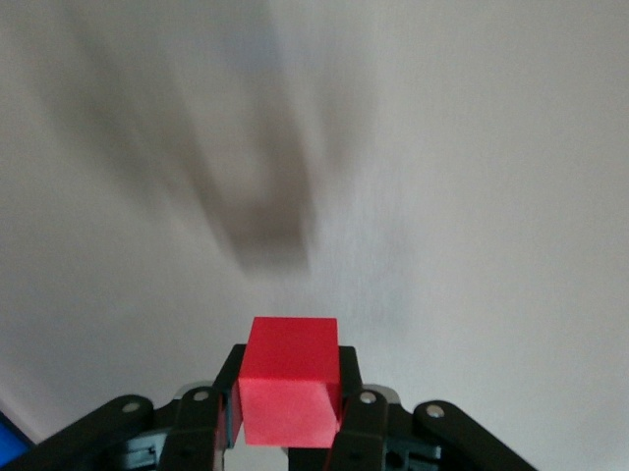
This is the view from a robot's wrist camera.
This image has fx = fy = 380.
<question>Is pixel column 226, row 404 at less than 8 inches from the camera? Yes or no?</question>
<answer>yes</answer>
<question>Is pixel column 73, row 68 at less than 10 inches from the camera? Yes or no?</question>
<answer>yes</answer>
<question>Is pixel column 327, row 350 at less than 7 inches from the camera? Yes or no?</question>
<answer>yes</answer>
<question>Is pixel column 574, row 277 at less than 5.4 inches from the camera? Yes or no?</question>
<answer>no</answer>
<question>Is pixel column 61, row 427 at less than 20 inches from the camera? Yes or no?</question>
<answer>yes</answer>
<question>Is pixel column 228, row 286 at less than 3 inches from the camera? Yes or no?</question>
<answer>no</answer>
